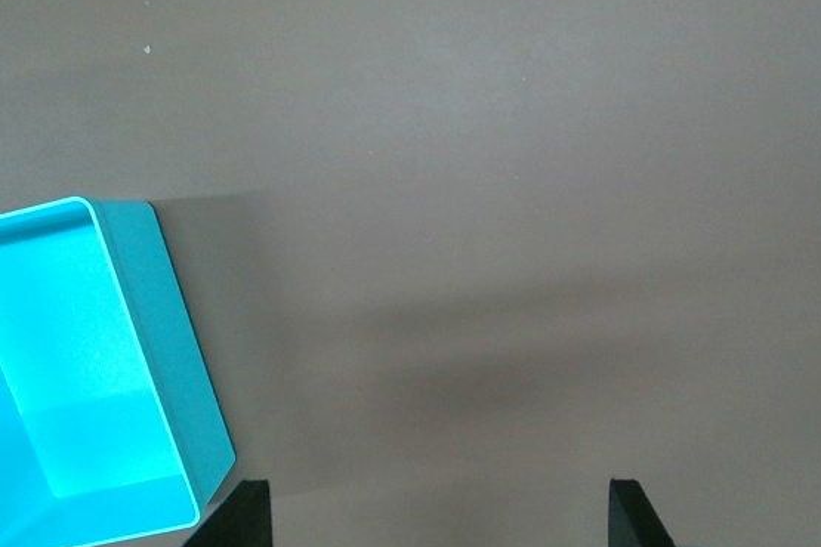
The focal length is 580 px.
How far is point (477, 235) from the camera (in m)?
0.58
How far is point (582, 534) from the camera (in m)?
0.65
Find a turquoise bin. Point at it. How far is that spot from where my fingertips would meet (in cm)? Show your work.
Where the fingertips would meet: at (441, 490), depth ≈ 16.4 cm
Turquoise bin: at (116, 451), depth ≈ 63.3 cm
Ahead = object depth - fingertip depth = 63.3 - 16.4 = 46.9 cm
Right of the fingertips ≈ -39.3 cm
Down from the fingertips ≈ 13.6 cm
Distance = sqrt(ahead^2 + right^2 + down^2) = sqrt(46.9^2 + (-39.3)^2 + 13.6^2) = 62.7 cm
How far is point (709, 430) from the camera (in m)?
0.62
